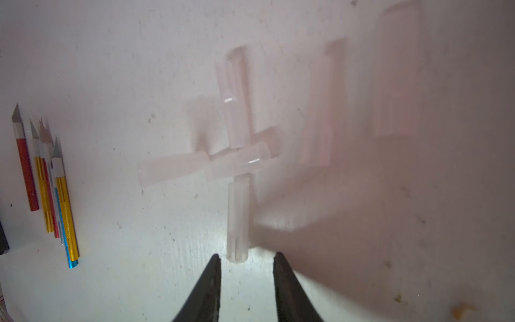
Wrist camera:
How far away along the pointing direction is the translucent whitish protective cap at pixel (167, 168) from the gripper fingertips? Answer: Still 2.1in.
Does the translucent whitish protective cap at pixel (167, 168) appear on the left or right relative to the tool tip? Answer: For the translucent whitish protective cap at pixel (167, 168), it's left.
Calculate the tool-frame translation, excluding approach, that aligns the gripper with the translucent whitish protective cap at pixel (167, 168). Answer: The alignment correction needed for the translucent whitish protective cap at pixel (167, 168) in the gripper's frame is 2.4in to the left and 0.9in up.
